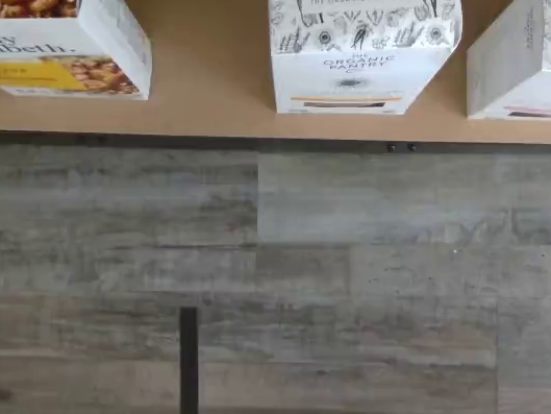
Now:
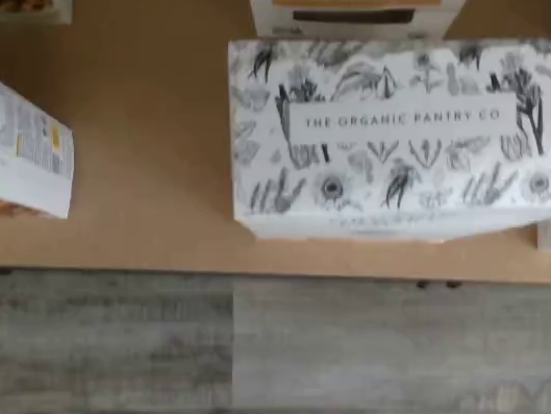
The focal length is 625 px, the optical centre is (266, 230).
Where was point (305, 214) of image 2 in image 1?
[310, 53]
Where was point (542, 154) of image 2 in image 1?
[436, 17]
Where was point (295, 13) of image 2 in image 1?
out of view
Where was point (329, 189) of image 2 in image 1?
[323, 38]
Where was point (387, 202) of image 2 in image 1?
[355, 45]
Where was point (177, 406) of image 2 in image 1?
[219, 242]
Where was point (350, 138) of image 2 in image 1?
[334, 9]
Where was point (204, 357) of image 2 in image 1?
[238, 208]
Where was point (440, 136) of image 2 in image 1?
[382, 7]
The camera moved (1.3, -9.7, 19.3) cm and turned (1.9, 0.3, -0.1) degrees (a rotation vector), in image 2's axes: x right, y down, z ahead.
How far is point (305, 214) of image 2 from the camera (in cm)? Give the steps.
In image 1: (310, 53)
Lens distortion: small
With the camera's turn undone = (310, 53) rotated by (-1.9, -0.3, 0.1) degrees = (307, 75)
Disparity in y = 75 - 214 = -139 px
Pixels from centre = 75 - 230 = -155 px
Depth = (focal length * move down - pixels from centre * move ahead) / disparity = (625 * (-9.7) - (-155) * 19.3) / (-139) = (-6062.5 - (-2991.5)) / (-139) = -3071 / (-139) = 22.1 cm
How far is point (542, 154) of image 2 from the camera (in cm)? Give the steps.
In image 1: (436, 17)
Lens distortion: small
With the camera's turn undone = (436, 17) rotated by (-1.9, -0.3, 0.1) degrees = (431, 40)
Disparity in y = 40 - 154 = -114 px
Pixels from centre = 40 - 230 = -190 px
Depth = (focal length * move down - pixels from centre * move ahead) / disparity = (625 * (-9.7) - (-190) * 19.3) / (-114) = (-6062.5 - (-3667)) / (-114) = -2395.5 / (-114) = 21.0 cm
